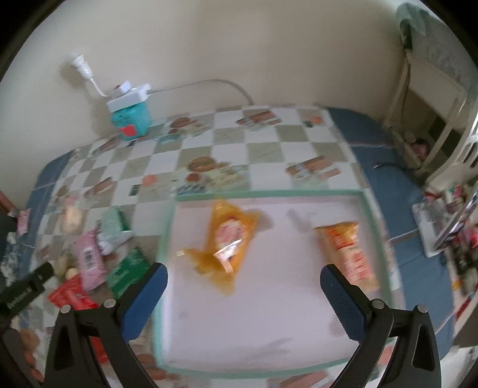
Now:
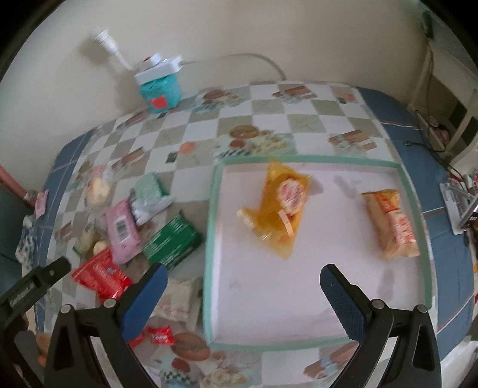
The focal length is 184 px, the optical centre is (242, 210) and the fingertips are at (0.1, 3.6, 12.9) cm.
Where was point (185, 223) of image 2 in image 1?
[140, 258]
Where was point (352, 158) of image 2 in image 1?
[307, 190]
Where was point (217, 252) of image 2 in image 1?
[168, 285]
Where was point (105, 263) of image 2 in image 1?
[75, 289]
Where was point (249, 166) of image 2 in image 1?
[200, 202]
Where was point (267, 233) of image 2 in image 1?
[208, 272]
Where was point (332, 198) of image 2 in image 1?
[283, 233]
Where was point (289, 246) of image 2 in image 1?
[231, 283]
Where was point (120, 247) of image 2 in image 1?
[87, 275]
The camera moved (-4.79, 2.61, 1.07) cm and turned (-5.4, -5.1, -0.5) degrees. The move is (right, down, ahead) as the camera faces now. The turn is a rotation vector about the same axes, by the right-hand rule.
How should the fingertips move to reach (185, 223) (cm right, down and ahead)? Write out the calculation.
In image 1: (140, 258)
Lens distortion: too large to triangulate
Estimated depth ≈ 21.8 cm
Right of the camera ≈ -7.0 cm
Down from the camera ≈ 1.6 cm
Offset = (right, down, depth) − fingertips = (-7.0, 1.6, 21.8) − (0.1, 3.6, 12.9) = (-7.1, -2.0, 8.9) cm
Would closing now pinch that exact spot? no
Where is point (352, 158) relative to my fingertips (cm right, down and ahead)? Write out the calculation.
In image 1: (307, 190)
Lens distortion: too large to triangulate
Estimated depth ≈ 22.7 cm
Right of the camera ≈ 16.1 cm
Down from the camera ≈ -7.7 cm
Offset = (right, down, depth) − fingertips = (16.1, -7.7, 22.7) − (0.1, 3.6, 12.9) = (16.0, -11.3, 9.8) cm
Would closing now pinch that exact spot? no
